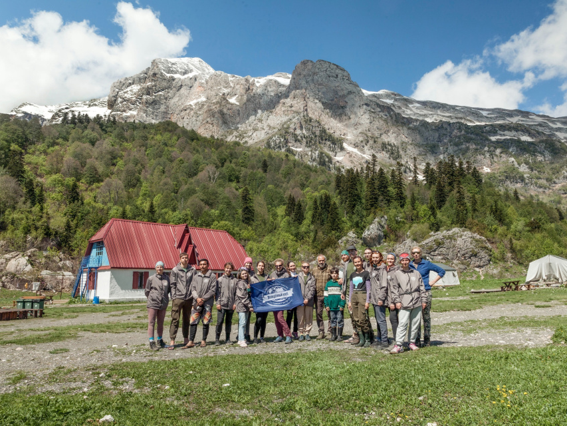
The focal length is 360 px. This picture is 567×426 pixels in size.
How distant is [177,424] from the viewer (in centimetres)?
460

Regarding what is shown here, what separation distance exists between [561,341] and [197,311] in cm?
956

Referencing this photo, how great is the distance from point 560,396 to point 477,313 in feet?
46.1

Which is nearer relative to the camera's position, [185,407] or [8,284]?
[185,407]

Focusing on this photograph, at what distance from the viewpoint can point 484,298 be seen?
25.9 meters

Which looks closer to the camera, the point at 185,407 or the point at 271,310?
the point at 185,407

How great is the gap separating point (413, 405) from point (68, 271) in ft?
184

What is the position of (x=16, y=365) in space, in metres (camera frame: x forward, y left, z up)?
(8.42, 6.01, -3.44)

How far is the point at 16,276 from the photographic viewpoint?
44401mm

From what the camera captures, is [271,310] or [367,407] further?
[271,310]

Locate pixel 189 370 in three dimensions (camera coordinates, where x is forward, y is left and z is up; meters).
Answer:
(7.32, 1.86, -3.14)

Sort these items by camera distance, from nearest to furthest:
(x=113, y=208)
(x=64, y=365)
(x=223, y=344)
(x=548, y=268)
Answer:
(x=64, y=365) → (x=223, y=344) → (x=548, y=268) → (x=113, y=208)

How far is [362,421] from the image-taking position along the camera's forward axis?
4505 mm

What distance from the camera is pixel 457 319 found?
15.7 metres

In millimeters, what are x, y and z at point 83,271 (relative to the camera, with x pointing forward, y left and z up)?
(41391, 22281, -6521)

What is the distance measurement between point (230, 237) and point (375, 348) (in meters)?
41.9

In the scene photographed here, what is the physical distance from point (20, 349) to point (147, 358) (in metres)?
4.53

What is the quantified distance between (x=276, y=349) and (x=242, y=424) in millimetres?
5355

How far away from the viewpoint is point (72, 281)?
4754 cm

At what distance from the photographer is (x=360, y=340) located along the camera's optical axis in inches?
404

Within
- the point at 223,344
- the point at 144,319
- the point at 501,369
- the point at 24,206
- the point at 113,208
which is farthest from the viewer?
the point at 113,208

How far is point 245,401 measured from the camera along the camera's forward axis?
5.40m

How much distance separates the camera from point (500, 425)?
406cm
